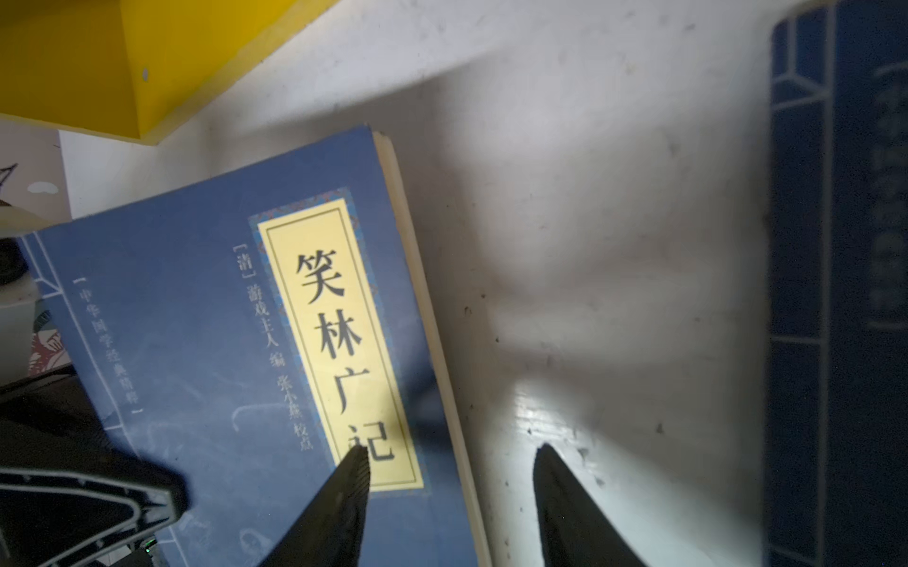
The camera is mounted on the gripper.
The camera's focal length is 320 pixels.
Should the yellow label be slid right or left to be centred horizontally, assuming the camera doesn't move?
right

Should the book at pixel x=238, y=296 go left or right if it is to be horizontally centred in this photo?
right

